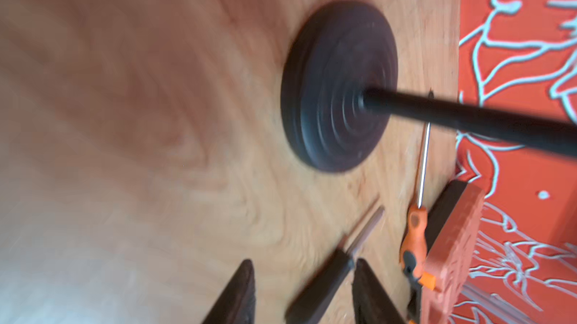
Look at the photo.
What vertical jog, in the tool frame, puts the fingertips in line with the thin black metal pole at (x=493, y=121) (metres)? up 0.040 m
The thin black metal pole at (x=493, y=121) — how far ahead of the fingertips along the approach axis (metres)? about 0.045 m
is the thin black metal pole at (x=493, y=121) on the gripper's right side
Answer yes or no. yes
